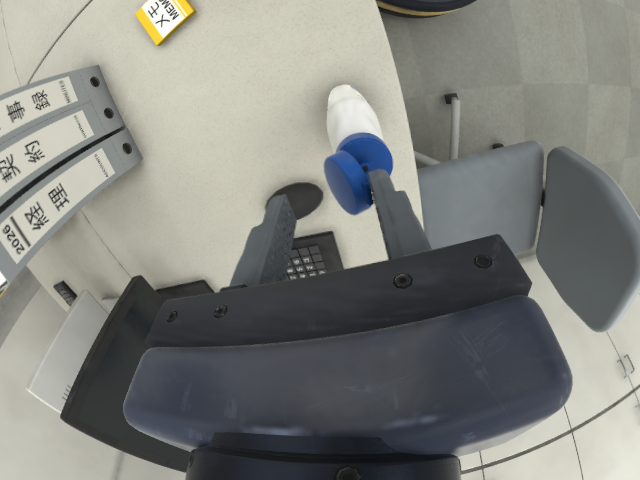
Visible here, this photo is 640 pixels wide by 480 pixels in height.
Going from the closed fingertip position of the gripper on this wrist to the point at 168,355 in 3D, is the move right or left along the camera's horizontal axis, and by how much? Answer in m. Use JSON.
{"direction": "left", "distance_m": 0.049}

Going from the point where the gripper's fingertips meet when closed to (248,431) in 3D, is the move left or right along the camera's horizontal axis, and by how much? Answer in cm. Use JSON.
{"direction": "left", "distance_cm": 2.0}

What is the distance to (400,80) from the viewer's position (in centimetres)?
88.5

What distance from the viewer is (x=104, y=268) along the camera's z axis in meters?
0.563

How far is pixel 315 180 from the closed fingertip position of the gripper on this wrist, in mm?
257

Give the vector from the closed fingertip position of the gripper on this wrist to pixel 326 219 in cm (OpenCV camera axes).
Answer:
(0.5, -0.9, 29.1)

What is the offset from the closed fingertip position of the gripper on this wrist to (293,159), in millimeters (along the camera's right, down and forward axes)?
(-45, -94, 229)

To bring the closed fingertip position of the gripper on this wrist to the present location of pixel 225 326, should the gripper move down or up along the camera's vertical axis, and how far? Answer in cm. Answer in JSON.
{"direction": "down", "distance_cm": 4.8}

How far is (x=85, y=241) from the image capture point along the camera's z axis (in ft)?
1.665

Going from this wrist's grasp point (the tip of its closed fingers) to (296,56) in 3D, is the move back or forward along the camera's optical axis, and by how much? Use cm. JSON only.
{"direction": "forward", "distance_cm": 13.6}

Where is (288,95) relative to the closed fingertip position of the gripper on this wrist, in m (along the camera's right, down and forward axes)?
(-0.049, -0.171, 0.170)

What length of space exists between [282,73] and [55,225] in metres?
0.350

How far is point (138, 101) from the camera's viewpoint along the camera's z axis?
31.8 cm

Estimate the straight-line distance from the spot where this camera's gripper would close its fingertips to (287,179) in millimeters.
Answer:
264

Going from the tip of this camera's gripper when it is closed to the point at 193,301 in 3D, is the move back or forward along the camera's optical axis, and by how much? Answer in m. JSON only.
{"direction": "back", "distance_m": 0.075}

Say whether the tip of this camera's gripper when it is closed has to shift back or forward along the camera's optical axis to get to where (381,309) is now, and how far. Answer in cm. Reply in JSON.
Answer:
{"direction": "back", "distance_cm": 9.8}

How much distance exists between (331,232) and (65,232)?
71.3 cm

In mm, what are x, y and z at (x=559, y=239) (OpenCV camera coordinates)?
(698, -1, 559)

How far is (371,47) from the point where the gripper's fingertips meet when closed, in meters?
0.262

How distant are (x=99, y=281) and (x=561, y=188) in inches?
52.43
